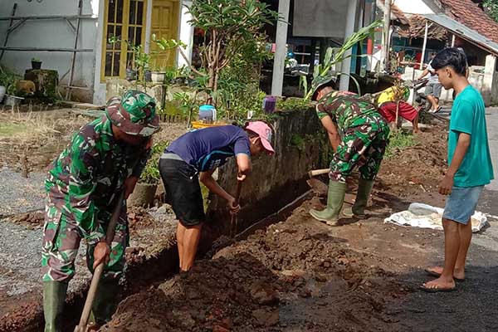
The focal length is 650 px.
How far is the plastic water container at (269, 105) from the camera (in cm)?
836.7
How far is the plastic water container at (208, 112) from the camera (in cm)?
696.1
